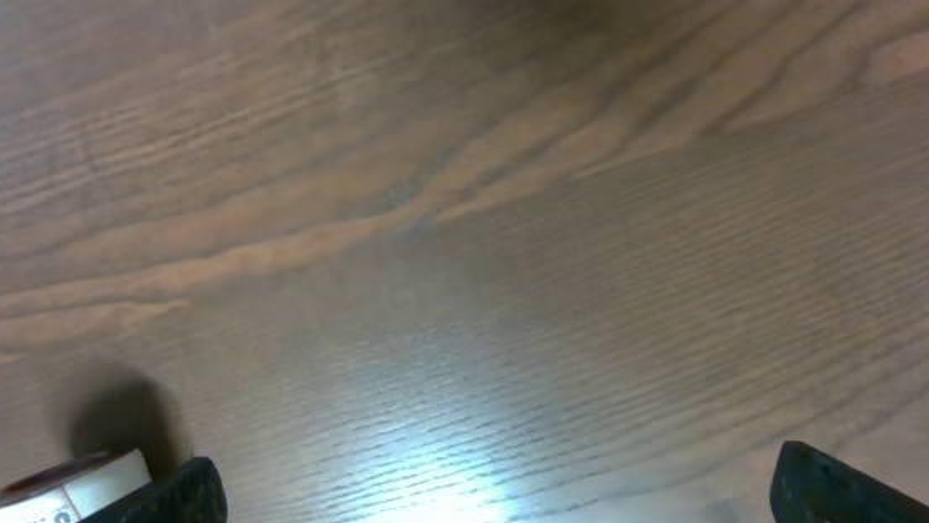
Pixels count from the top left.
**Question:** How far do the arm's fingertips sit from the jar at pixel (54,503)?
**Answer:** 9.6 inches.

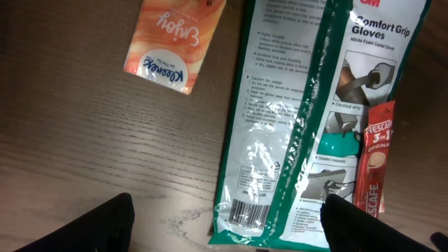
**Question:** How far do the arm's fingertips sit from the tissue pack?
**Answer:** 4.6 inches.

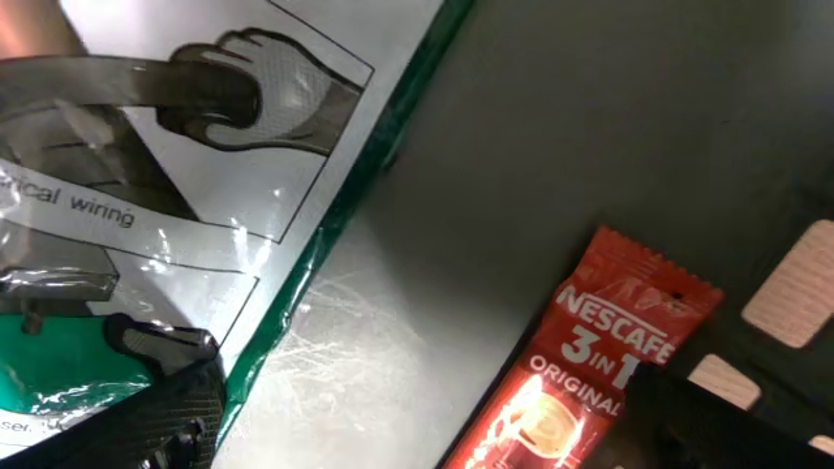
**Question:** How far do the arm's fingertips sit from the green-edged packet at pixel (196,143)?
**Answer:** 2.7 inches.

